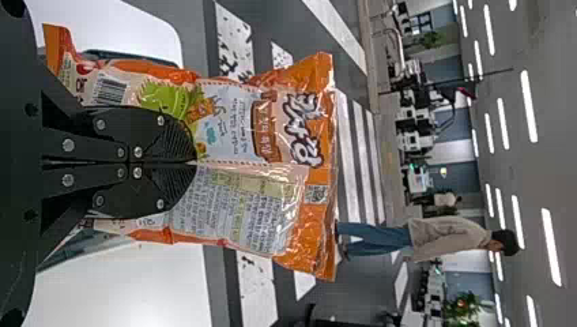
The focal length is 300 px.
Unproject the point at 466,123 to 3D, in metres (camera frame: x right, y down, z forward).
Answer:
(7.930, -1.736, 13.100)

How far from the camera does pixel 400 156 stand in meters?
8.977

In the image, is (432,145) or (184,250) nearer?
(184,250)

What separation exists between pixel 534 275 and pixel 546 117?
3.691 meters

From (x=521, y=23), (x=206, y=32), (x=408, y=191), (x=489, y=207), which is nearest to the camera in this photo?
(x=206, y=32)

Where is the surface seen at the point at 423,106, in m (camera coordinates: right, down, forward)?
(4.234, -1.728, 9.202)

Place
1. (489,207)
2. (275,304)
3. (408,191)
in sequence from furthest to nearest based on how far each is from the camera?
(489,207), (408,191), (275,304)

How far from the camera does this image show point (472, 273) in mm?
12718

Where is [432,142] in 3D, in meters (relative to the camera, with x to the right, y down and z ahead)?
(4.460, -0.614, 9.144)

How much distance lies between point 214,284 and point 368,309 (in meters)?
3.418

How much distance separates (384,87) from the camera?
6.664 metres

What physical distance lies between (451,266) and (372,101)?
35.176 feet

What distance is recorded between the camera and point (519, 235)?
701.0cm

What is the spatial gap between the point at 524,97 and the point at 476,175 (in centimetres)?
896.3

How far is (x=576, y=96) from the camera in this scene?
3461 mm

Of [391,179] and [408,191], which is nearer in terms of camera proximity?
[391,179]

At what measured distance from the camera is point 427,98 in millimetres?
9287

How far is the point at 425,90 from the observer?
9.095 metres

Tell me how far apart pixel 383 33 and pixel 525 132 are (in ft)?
11.365

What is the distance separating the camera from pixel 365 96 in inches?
230.72

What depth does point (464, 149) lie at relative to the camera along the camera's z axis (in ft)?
43.329

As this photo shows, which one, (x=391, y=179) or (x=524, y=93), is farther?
(x=391, y=179)

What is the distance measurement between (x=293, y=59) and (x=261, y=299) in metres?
2.223
